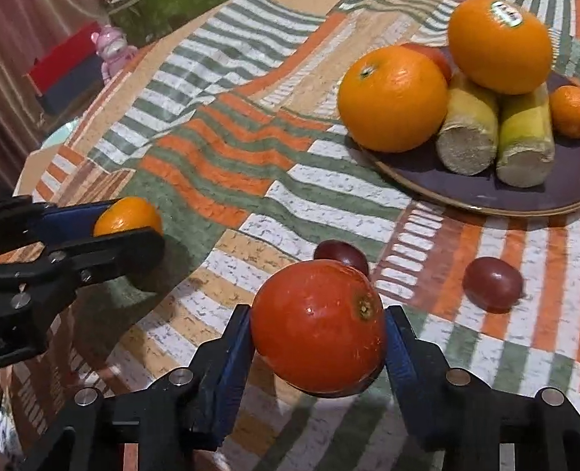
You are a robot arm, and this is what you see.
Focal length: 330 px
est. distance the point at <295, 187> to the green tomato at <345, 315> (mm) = Not in view.
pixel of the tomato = <318, 327>
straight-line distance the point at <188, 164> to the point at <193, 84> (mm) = 147
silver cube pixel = Not in frame.
